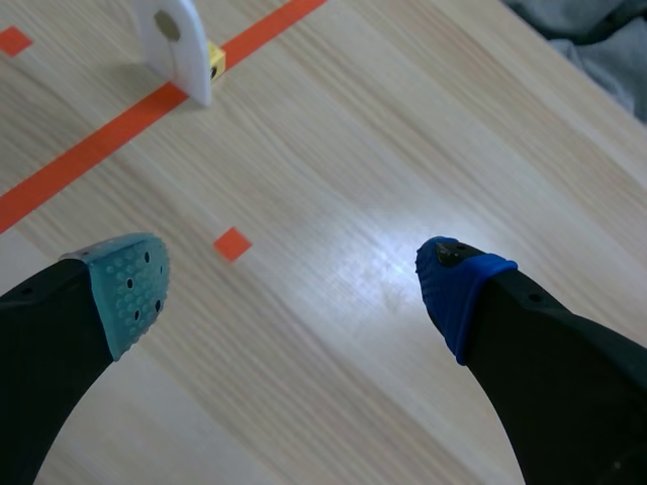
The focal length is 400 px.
Depth estimate for the spot at pixel (50, 215), please. Report lengths in millimetres. A rough figure will do. Number only. -> 255
the depth at the spot at pixel (559, 294)? Report lengths in millimetres. A rough figure will do. Number only. -> 338
Tell me the distance from the viewpoint to the spot at pixel (196, 93). Report lengths in millimetres. A rough figure will do. Number only. -> 296
What distance is the spot at pixel (599, 108) from the camera at? Report lengths in millimetres. A rough figure will do. Number only. -> 420
Depth of the spot at pixel (161, 106) from the viewer? Report lengths in millimetres. A rough figure will do. Number only. -> 297
